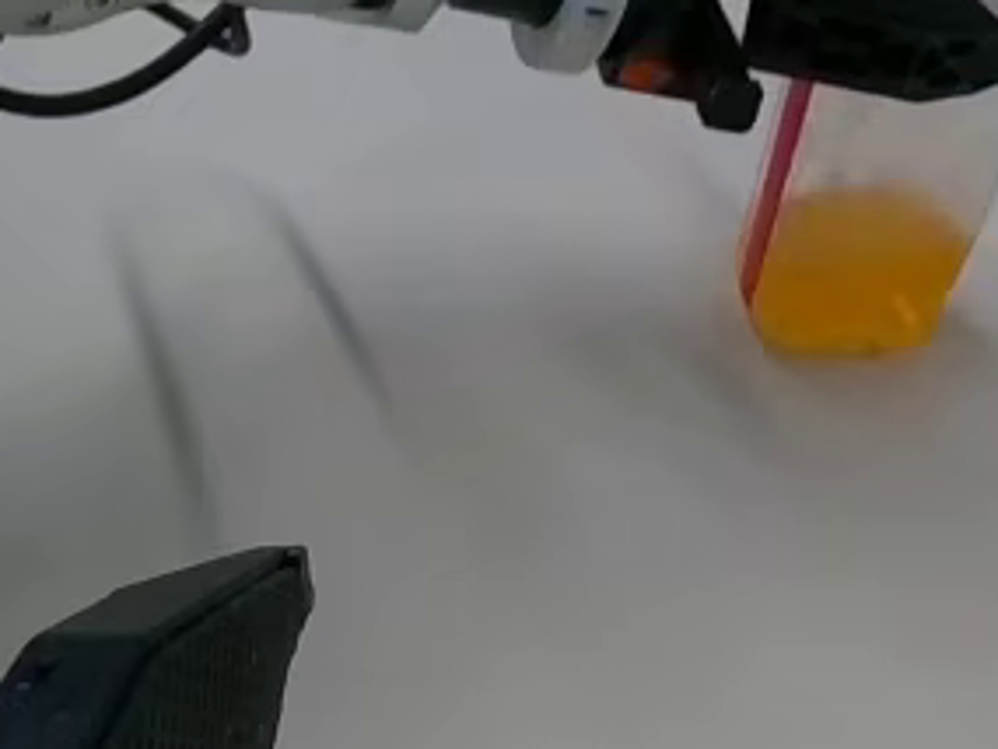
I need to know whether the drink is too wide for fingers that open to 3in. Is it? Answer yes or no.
no
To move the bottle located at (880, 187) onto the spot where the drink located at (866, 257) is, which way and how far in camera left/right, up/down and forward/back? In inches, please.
left 0.0, down 0.6 and forward 0.6
